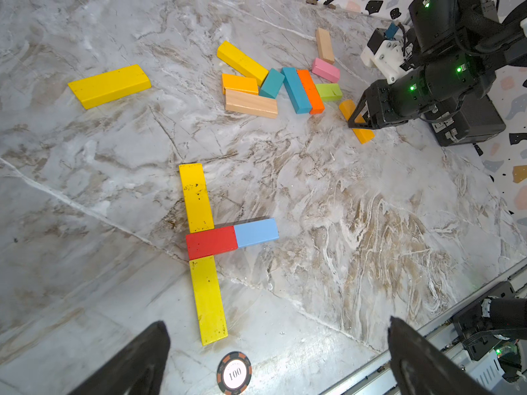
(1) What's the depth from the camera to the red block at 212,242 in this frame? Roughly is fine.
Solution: 28 cm
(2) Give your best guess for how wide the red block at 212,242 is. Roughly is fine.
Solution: 3 cm
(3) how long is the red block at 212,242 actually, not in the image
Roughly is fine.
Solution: 6 cm
